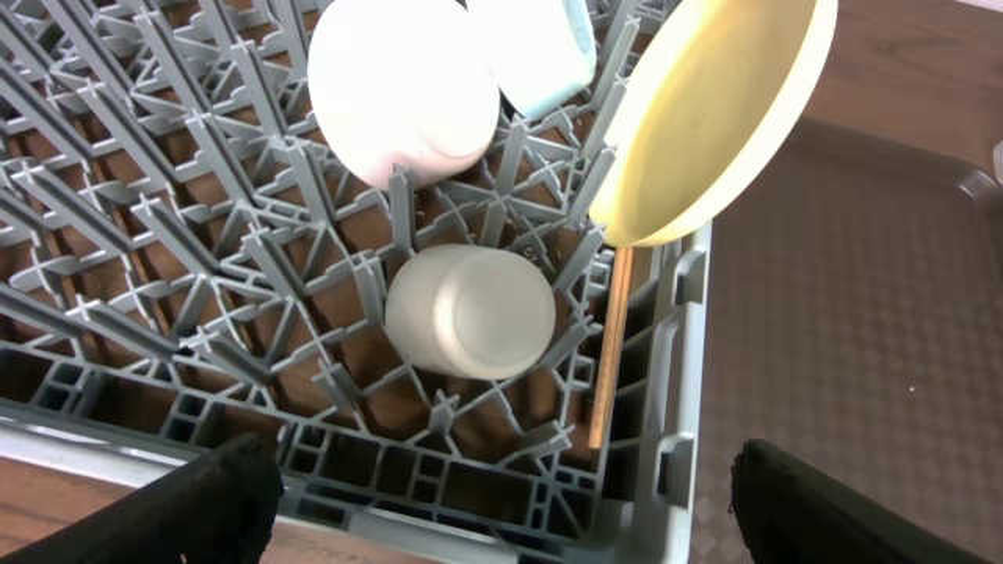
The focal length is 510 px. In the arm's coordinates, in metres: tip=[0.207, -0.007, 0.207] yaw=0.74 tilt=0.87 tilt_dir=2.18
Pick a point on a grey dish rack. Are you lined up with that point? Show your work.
Grey dish rack: at (475, 475)
Where the gripper would land if lowered straight down: (443, 487)
Offset right in the picture ≈ 0.018 m
Offset up in the picture ≈ 0.006 m
Picture right, in the arm's axes = (cos(yaw), sin(yaw)) = (cos(0.74), sin(0.74)) = (0.738, 0.674)
Picture up, in the arm's axes = (-sin(yaw), cos(yaw)) = (-0.674, 0.738)
Move = offset right · picture right + offset up · picture up = 0.018 · (0.738, 0.674) + 0.006 · (-0.674, 0.738) = (0.009, 0.017) m
New position = tip + move = (0.207, -0.007) + (0.009, 0.017) = (0.216, 0.010) m
Distance to move = √(0.009² + 0.017²) = 0.019 m
Lined up (within 0.02 m)? 0.019 < 0.02, so yes
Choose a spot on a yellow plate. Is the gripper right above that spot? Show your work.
Yellow plate: at (729, 65)
Where the gripper would land if lowered straight down: (443, 487)
Offset right in the picture ≈ 0.145 m
Offset up in the picture ≈ 0.224 m
Picture right, in the arm's axes = (cos(yaw), sin(yaw)) = (cos(0.74), sin(0.74)) = (0.738, 0.674)
Picture up, in the arm's axes = (-sin(yaw), cos(yaw)) = (-0.674, 0.738)
Move = offset right · picture right + offset up · picture up = 0.145 · (0.738, 0.674) + 0.224 · (-0.674, 0.738) = (-0.044, 0.263) m
New position = tip + move = (0.207, -0.007) + (-0.044, 0.263) = (0.163, 0.256) m
Distance to move = √((-0.044)² + 0.263²) = 0.267 m
Lined up (within 0.02 m)? 0.267 ≥ 0.02, so no
